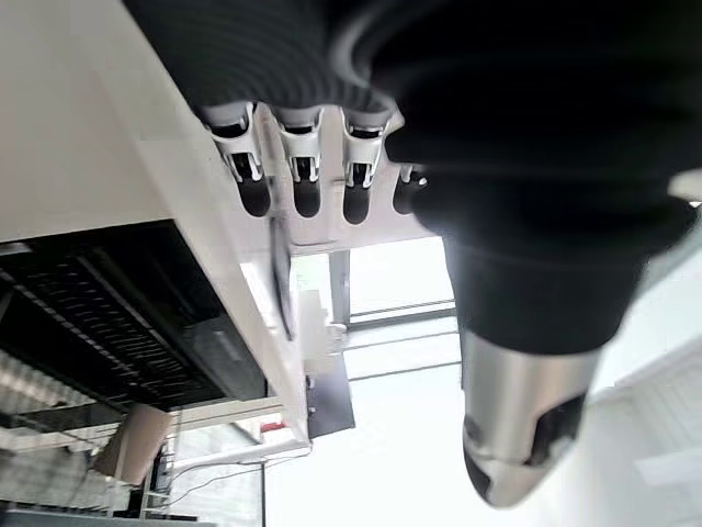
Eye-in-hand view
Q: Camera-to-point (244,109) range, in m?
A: 0.116
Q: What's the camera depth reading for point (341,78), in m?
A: 0.067
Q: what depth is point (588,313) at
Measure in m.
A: 0.055
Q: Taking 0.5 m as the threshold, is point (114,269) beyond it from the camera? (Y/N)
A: N
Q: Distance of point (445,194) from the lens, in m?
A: 0.057
